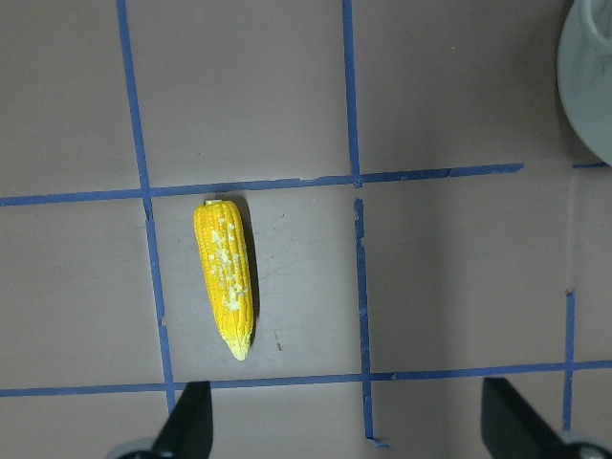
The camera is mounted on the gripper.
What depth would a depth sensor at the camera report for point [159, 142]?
48.8 centimetres.
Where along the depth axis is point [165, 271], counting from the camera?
51.9 centimetres.
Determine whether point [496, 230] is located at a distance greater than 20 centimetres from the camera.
Yes.
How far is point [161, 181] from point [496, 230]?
37.8 centimetres.
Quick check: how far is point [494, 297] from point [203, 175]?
35.9 centimetres.
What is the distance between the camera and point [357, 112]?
47.6 centimetres.
